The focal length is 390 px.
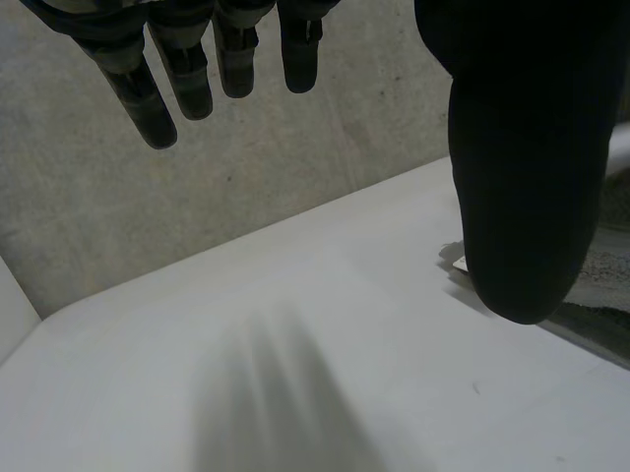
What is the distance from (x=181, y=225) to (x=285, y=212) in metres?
0.181

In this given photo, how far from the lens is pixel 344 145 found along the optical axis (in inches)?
27.59

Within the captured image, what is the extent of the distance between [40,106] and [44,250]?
0.217 meters

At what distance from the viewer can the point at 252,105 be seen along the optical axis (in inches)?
25.29

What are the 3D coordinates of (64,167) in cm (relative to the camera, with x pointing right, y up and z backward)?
(-38.4, 11.0, -58.5)

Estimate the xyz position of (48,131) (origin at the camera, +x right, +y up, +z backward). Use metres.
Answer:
(-0.397, 0.161, -0.569)

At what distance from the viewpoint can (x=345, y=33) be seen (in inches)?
25.86

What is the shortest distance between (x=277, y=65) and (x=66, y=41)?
307 mm

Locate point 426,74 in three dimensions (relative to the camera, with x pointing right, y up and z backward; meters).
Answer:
(0.206, 0.307, -0.714)

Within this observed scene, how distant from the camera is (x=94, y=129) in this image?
23.05 inches

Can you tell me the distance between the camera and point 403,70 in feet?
2.296

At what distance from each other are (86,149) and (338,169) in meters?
0.411

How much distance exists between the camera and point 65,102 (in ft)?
1.860

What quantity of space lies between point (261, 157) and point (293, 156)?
57 millimetres

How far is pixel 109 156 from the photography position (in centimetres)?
60.0

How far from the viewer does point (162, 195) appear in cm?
63.4

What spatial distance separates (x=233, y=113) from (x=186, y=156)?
0.346 ft

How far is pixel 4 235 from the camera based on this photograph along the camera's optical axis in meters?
0.582
